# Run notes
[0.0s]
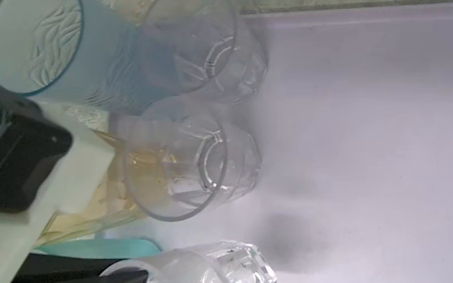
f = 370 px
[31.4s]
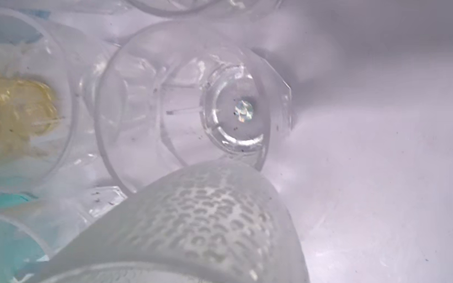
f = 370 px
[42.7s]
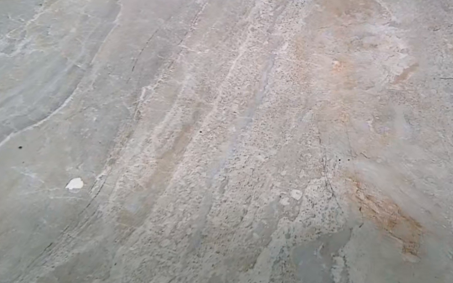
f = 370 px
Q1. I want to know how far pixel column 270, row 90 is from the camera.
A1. 254 millimetres

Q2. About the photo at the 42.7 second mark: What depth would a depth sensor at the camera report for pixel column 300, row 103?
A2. 242 millimetres

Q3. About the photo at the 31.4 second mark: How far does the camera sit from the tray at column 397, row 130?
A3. 217 millimetres

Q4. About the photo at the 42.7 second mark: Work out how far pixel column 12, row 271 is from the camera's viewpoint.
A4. 207 millimetres

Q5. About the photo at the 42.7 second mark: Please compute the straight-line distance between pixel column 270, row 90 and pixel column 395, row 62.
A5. 95 millimetres

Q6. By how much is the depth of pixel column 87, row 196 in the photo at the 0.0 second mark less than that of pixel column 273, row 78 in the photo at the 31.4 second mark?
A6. 82 millimetres

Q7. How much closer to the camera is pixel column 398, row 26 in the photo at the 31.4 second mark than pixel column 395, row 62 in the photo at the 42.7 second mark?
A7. 45 millimetres

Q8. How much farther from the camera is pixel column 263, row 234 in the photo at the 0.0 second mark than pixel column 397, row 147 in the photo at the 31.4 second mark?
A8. 121 millimetres

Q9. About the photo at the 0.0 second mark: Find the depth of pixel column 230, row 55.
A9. 268 millimetres

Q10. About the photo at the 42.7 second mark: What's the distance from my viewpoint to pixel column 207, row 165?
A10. 225 millimetres

